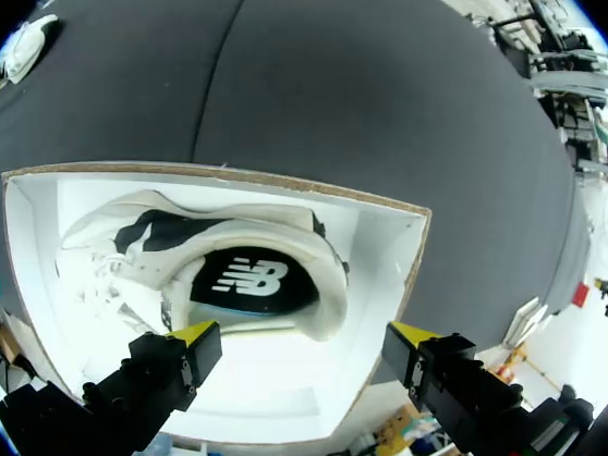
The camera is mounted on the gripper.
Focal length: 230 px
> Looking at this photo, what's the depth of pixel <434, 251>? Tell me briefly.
27.7 cm or so.
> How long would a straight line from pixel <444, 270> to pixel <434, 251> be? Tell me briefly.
Estimated: 4.4 cm.
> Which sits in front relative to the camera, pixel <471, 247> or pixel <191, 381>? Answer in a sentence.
Pixel <191, 381> is closer to the camera.
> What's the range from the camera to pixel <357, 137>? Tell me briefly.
Roughly 21.9 cm from the viewpoint.
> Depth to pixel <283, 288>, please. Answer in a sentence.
I'd say 17.4 cm.
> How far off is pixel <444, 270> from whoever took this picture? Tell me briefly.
Roughly 29.1 cm from the viewpoint.
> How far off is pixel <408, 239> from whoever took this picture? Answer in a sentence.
The camera is 15.2 cm from pixel <408, 239>.
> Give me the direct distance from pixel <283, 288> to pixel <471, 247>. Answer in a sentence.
It comes to 30.7 cm.
